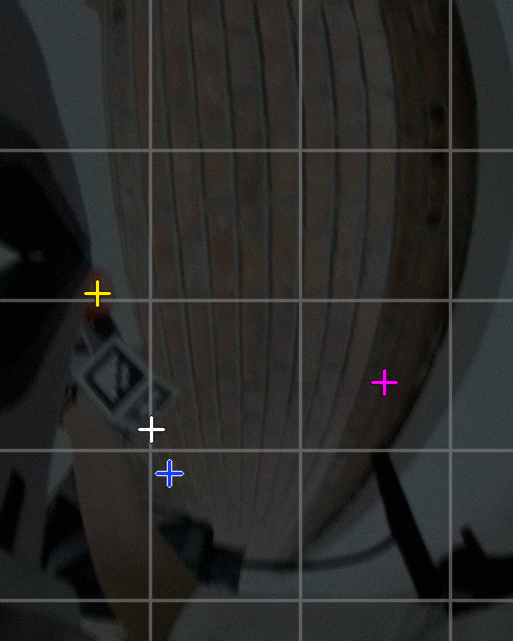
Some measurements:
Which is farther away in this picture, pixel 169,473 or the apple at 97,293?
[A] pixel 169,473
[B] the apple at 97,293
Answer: A
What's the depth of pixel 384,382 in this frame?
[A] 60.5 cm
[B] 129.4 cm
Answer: A
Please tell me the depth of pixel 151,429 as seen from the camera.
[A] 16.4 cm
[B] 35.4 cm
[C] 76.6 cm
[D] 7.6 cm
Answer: C
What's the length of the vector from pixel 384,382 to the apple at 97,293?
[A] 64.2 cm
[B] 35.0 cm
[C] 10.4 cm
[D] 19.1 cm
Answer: A
